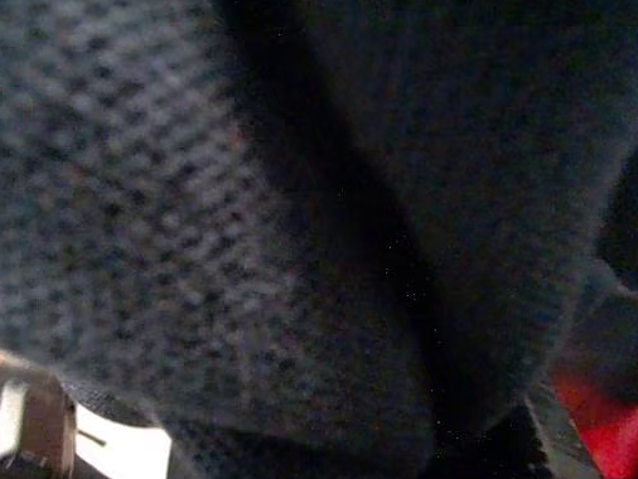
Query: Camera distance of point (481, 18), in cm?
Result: 4.8
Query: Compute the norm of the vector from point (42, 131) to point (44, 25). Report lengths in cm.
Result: 1.0
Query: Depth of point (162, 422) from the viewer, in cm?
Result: 6.0
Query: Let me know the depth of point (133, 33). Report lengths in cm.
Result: 4.9
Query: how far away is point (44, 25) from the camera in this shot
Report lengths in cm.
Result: 4.7
